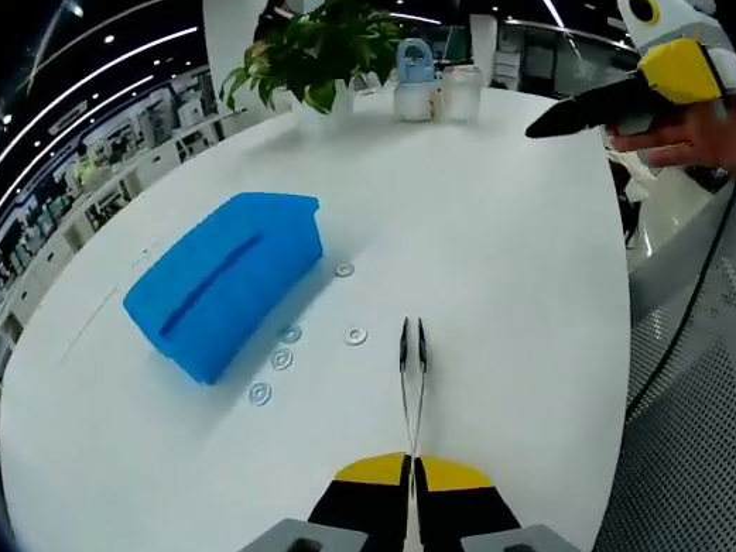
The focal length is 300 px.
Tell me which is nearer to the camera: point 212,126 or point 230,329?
point 230,329

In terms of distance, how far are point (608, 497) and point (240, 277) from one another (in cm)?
26.8

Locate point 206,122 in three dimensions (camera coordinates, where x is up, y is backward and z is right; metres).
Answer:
(1.492, -2.285, -1.592)

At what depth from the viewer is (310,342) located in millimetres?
203

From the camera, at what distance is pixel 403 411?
6.11 inches

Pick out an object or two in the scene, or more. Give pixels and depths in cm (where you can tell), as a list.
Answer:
- potted plant (318,50)
- metal tweezers (421,355): 17.4 cm
- blue container (223,283): 18.4 cm

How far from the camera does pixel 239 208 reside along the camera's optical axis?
0.296 metres

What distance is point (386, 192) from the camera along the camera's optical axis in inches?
13.80

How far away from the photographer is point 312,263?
0.261 meters

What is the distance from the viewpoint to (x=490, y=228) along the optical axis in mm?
270

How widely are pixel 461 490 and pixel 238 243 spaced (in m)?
0.306

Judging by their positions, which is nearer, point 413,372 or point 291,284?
point 413,372

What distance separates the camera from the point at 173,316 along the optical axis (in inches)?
9.52

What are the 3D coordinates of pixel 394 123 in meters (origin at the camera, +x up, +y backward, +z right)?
(0.354, -0.623, 0.049)

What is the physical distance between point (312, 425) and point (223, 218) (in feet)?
0.745

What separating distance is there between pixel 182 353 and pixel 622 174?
1021 millimetres

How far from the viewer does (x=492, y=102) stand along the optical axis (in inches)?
31.87

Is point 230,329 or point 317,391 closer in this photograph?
point 317,391
